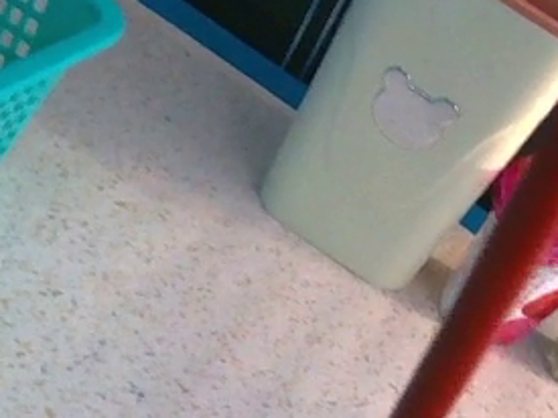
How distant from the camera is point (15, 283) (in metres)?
0.396

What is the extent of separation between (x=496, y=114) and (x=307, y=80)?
290mm

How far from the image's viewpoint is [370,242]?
497 millimetres

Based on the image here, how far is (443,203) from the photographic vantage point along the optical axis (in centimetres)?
46.8

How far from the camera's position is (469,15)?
15.95 inches

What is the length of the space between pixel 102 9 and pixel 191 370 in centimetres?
18.8

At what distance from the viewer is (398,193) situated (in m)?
0.472

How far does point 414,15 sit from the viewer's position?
1.376ft

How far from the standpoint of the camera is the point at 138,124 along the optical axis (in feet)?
1.756

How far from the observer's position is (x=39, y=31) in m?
0.428

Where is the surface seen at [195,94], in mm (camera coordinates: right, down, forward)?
(-61, -84, 593)

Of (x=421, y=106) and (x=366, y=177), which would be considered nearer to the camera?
(x=421, y=106)

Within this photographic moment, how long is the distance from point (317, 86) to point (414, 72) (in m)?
0.066

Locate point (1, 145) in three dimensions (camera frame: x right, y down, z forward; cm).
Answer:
(-14.4, -3.3, 42.0)

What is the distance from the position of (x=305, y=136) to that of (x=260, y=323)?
121 mm

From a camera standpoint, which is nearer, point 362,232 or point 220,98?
point 362,232

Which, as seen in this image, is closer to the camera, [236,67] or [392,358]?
[392,358]
